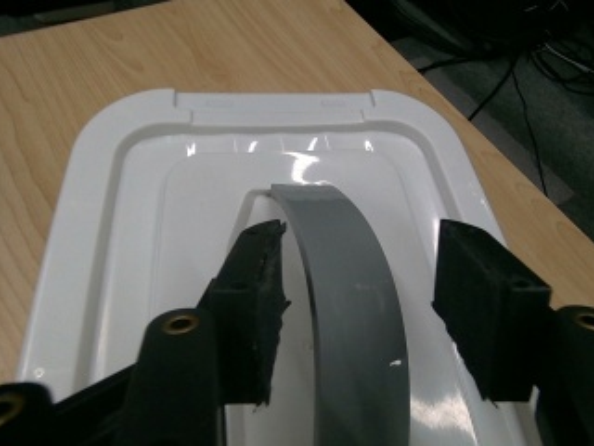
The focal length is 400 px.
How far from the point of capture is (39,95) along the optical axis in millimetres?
349

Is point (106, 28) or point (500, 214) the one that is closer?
point (500, 214)

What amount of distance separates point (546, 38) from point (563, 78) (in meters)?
0.190

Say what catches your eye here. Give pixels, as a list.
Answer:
- grey arched handle (342, 251)
- lid (138, 212)

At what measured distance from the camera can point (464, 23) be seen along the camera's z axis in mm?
1386

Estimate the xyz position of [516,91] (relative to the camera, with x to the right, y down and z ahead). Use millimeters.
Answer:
(804, -479, 1415)

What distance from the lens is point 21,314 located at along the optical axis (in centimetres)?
25.9

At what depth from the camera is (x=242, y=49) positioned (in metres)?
0.403

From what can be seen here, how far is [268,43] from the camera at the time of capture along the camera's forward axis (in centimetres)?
41.1

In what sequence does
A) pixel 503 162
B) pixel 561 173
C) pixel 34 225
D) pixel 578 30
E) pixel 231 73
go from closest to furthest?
1. pixel 34 225
2. pixel 503 162
3. pixel 231 73
4. pixel 561 173
5. pixel 578 30

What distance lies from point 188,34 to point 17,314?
0.954 feet

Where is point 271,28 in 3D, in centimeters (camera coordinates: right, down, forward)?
(-2.6, -20.2, 42.3)

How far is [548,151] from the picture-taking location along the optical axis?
127.5 cm

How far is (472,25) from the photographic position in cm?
138.7

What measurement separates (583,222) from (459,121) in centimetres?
103.8

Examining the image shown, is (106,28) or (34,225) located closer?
(34,225)

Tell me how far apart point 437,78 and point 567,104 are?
0.494 meters

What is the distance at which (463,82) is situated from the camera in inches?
55.69
